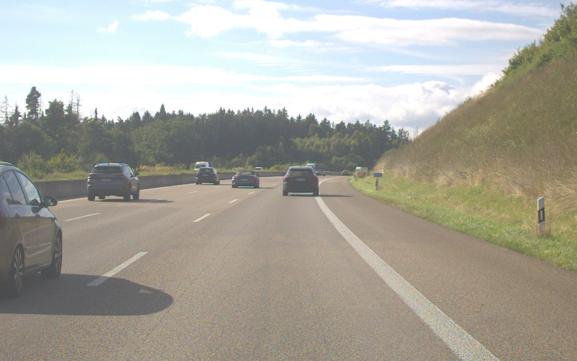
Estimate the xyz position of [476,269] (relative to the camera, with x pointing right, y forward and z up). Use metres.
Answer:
(2.87, 18.21, -1.34)

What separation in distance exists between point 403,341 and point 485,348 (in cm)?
78

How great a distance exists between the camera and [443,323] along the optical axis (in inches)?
471

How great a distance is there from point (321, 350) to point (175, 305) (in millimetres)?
3477

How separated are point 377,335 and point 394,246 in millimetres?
12140

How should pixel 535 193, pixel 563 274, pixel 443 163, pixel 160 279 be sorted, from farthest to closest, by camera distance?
pixel 443 163 > pixel 535 193 > pixel 563 274 > pixel 160 279

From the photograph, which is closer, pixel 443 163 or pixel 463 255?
pixel 463 255

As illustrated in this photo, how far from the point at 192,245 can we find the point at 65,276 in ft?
22.1

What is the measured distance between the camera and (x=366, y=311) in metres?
13.0

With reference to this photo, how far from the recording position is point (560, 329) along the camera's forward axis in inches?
455

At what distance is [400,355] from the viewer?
9.87 metres

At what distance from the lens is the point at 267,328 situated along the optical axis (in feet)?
37.4

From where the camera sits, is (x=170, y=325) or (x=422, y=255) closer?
(x=170, y=325)

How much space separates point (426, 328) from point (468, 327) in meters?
0.41

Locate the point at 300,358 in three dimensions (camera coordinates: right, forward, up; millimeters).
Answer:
(93, 9654, -1425)

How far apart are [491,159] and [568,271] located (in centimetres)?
3540

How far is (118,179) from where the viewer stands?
164 ft

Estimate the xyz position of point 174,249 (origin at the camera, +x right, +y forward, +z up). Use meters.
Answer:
(-2.11, 22.07, -1.26)

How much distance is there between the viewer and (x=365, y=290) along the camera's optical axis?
15035 mm

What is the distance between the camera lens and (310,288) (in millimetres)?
15293

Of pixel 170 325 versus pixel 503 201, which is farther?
pixel 503 201

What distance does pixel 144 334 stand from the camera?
10.9 m

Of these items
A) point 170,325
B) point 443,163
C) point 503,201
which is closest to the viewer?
point 170,325
